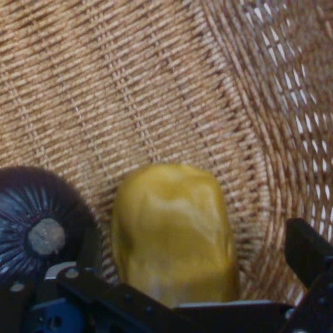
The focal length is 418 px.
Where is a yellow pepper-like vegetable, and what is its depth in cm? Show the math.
Position in the image: (176, 230)
Opposite edges: (113, 240), (231, 229)
Size in pixels = sqrt((231 - 113)^2 + (240 - 229)^2) = 119 px
Real size: about 6.0 cm
Distance from the camera = focal length * real size / size in pixels = 418 * 6.0 / 119 = 21.1 cm
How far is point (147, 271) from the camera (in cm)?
20.2
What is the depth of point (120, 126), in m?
0.229
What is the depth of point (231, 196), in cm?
22.5
